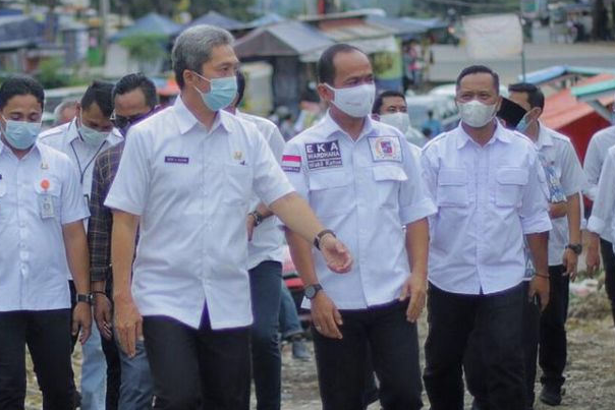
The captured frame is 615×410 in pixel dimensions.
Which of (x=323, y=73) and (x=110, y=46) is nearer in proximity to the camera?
(x=323, y=73)

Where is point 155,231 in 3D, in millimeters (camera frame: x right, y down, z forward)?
(-552, 96, 5234)

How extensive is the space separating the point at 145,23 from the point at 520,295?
4490 centimetres

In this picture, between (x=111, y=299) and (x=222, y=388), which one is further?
(x=111, y=299)

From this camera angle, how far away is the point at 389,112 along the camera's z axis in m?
9.70

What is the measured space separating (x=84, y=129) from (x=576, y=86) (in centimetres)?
1205

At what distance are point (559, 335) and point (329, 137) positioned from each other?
3.96 m

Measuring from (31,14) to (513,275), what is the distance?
50.4 metres

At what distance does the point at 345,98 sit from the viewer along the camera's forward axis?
18.5 ft

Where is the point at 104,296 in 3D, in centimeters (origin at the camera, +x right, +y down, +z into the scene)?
(-91, 41, 648)

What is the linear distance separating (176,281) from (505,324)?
2129mm

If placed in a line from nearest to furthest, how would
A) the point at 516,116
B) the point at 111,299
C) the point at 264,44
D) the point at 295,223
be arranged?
the point at 295,223
the point at 111,299
the point at 516,116
the point at 264,44

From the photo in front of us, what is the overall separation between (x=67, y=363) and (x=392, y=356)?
183cm

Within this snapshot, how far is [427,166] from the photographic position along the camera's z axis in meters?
6.99

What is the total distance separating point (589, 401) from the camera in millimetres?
9428

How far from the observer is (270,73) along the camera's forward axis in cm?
4073

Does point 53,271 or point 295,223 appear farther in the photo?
point 53,271

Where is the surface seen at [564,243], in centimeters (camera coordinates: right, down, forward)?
(156, 24, 891)

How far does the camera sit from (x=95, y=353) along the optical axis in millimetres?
7907

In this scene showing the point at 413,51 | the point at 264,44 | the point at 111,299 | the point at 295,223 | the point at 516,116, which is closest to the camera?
the point at 295,223

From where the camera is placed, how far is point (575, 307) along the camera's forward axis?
47.2ft

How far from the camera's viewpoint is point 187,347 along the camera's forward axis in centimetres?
519

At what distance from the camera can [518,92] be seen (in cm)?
870
